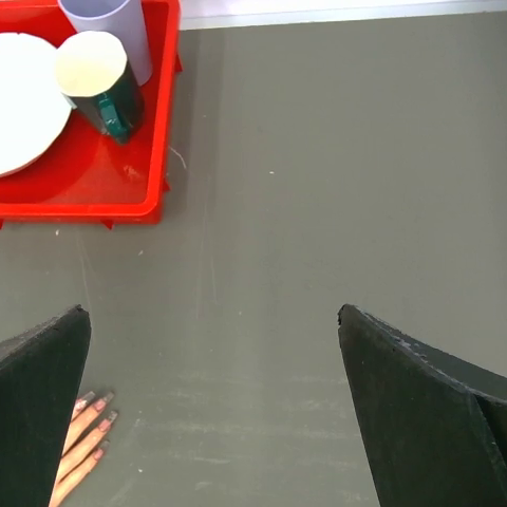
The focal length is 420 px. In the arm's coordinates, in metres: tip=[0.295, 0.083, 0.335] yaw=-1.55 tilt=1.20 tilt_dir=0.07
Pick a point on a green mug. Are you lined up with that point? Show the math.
Green mug: pixel (92, 68)
Going straight down, the gripper lands at: (250, 369)
Gap right in the image ≈ -0.158 m
Gap up in the image ≈ 0.301 m
Image right, in the arm's axes = (cos(yaw), sin(yaw)) = (cos(-1.55), sin(-1.55)) = (0.021, -1.000)
Image up, in the arm's axes = (-sin(yaw), cos(yaw)) = (1.000, 0.021)
Move = gap right × image right + gap up × image up = -0.158 × (0.021, -1.000) + 0.301 × (1.000, 0.021) = (0.298, 0.164) m
New position = tip + move = (0.295, 0.083) + (0.298, 0.164) = (0.593, 0.247) m
Length of the move = √(0.298² + 0.164²) = 0.340 m
Lined up (within 0.02 m)? 0.340 ≥ 0.02, so no
